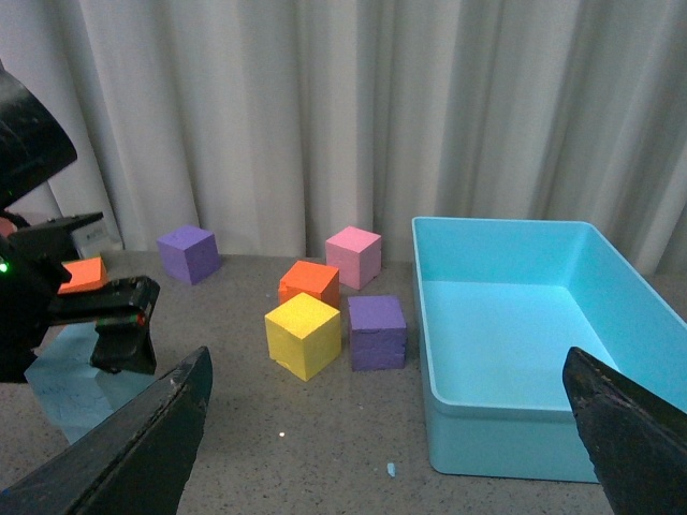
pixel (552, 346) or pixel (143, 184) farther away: Pixel (143, 184).
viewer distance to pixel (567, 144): 639 millimeters.
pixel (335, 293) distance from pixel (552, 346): 270 millimeters.
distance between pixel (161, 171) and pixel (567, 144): 608 millimeters.
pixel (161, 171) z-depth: 630 millimeters.
